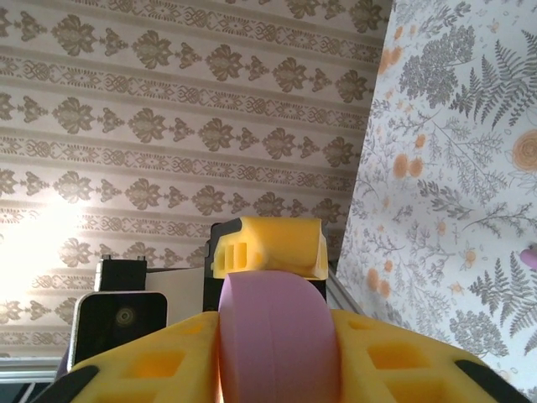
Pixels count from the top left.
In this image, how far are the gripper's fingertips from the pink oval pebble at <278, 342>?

roughly 2.1 cm

